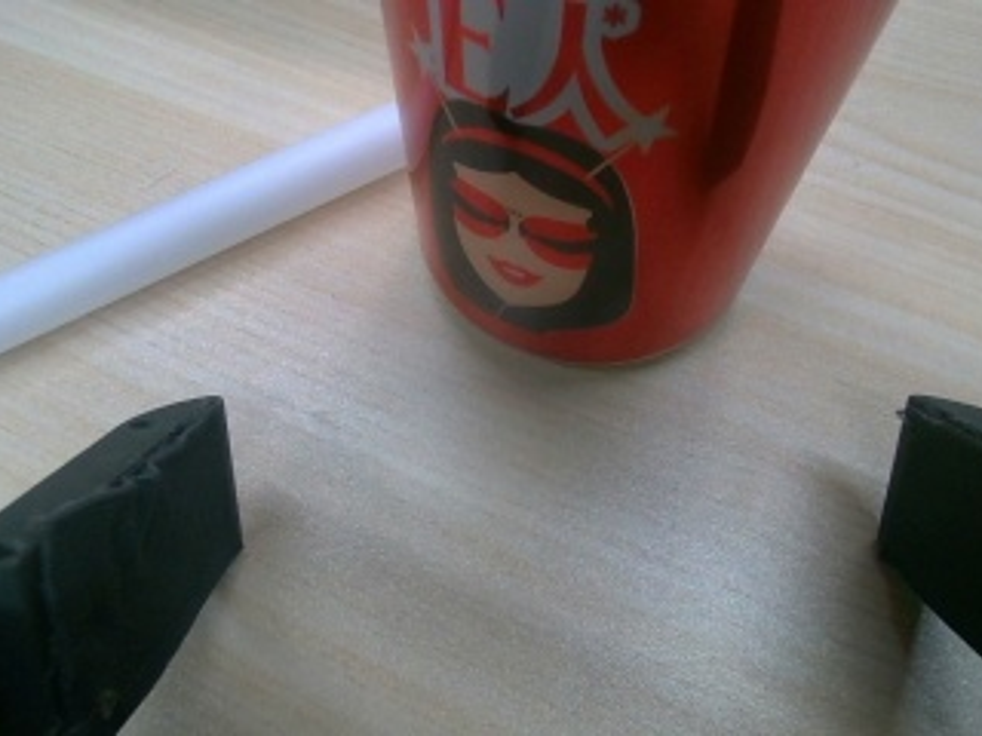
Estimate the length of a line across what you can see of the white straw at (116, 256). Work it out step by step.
Physical span ~ 1.2 cm
Opposite edges: (104, 229), (133, 294)
Span in the image = sqrt((133 - 104)**2 + (294 - 229)**2) = 71 px
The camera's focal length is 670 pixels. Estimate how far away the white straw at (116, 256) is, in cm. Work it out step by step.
Depth = focal length * physical span / span in the image = 670 * 1.2 / 71 = 11.3 cm
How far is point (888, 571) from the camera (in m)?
0.10
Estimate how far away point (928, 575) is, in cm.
7.7
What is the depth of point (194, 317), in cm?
11.5
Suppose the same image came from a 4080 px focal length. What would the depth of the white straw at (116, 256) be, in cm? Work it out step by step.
Depth = focal length * physical span / span in the image = 4080 * 1.2 / 71 = 69.0 cm
